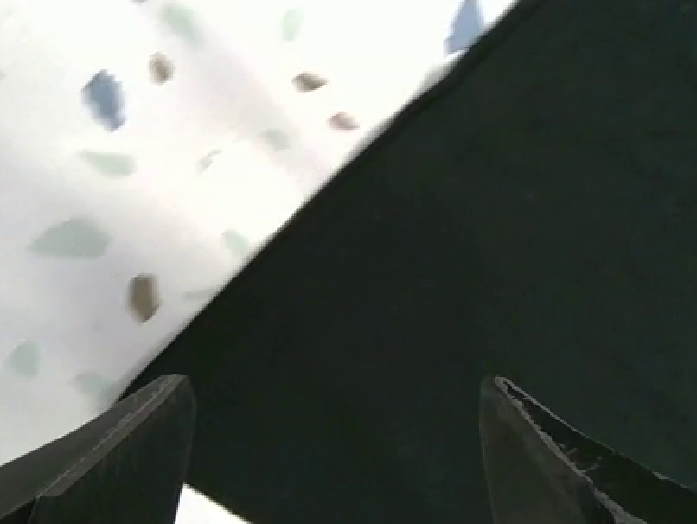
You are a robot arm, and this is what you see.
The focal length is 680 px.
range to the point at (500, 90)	237 mm
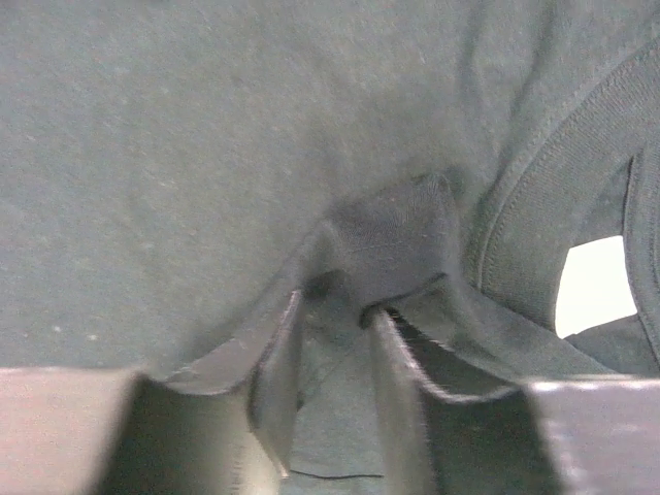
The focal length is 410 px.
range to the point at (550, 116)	136 mm
